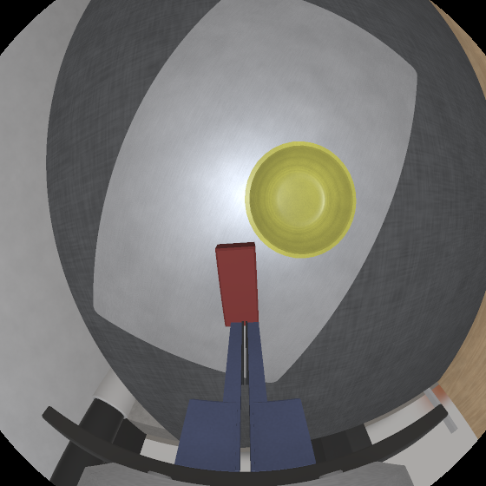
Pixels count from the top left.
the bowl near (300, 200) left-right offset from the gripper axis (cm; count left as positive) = -4.2
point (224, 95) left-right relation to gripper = left
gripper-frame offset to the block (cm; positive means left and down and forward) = 0.5, -0.6, 4.8
